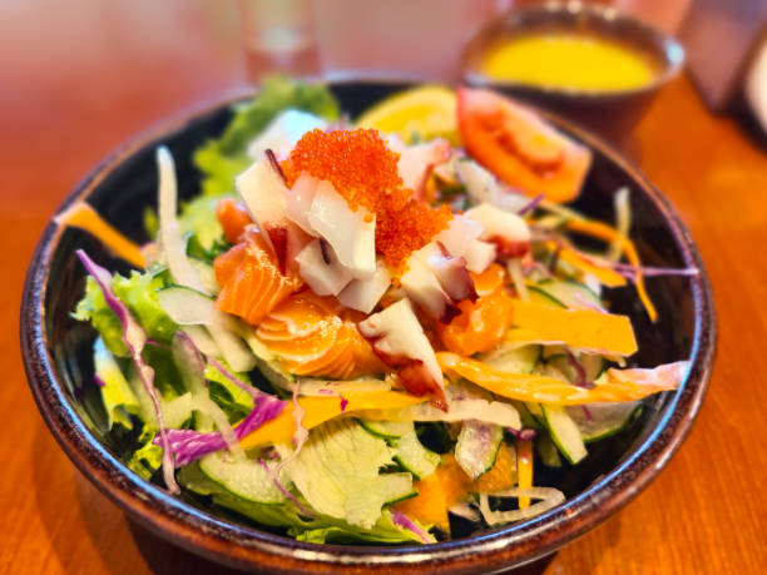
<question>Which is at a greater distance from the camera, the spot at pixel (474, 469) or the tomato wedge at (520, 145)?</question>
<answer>tomato wedge at (520, 145)</answer>
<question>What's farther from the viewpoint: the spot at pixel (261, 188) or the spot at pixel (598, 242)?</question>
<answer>spot at pixel (598, 242)</answer>
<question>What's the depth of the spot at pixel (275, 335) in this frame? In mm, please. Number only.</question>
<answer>248</answer>
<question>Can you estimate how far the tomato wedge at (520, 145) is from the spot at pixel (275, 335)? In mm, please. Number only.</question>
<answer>120</answer>
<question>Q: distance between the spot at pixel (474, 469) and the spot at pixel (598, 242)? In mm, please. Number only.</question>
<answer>114</answer>
